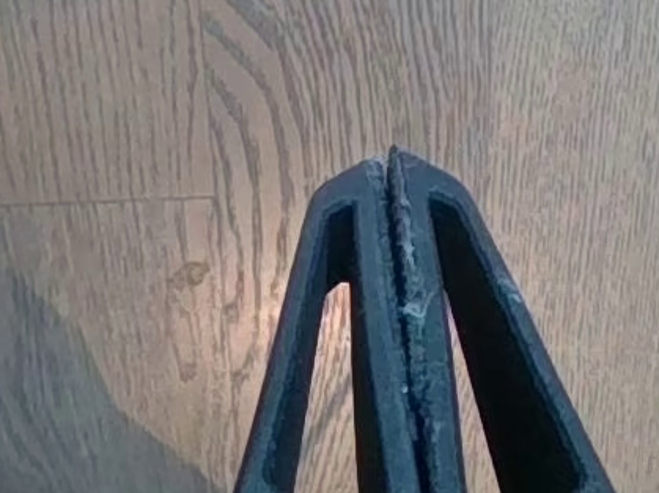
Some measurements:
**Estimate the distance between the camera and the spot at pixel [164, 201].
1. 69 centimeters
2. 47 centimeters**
2

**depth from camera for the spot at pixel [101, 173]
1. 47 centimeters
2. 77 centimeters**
1

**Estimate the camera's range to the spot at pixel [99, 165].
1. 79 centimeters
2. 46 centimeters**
2

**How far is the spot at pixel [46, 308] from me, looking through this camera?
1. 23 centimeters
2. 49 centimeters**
2

